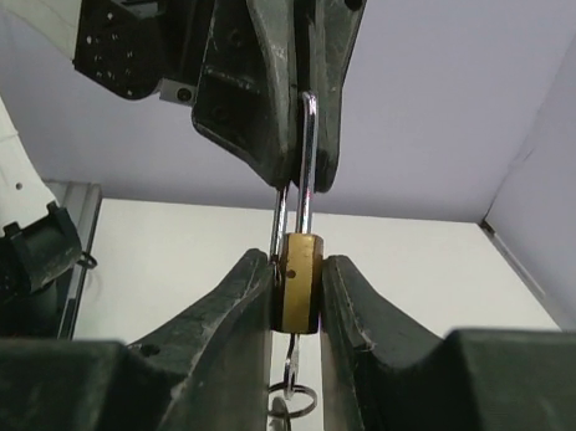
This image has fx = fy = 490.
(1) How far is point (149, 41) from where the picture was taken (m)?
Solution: About 0.278 m from the camera.
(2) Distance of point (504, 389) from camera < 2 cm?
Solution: no
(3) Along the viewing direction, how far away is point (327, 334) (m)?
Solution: Roughly 0.083 m.
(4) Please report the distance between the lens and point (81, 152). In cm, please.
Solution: Somewhere near 76.9 cm.
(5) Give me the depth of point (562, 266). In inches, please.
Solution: Depth: 31.4 in.
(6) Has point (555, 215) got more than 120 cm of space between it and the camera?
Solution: no
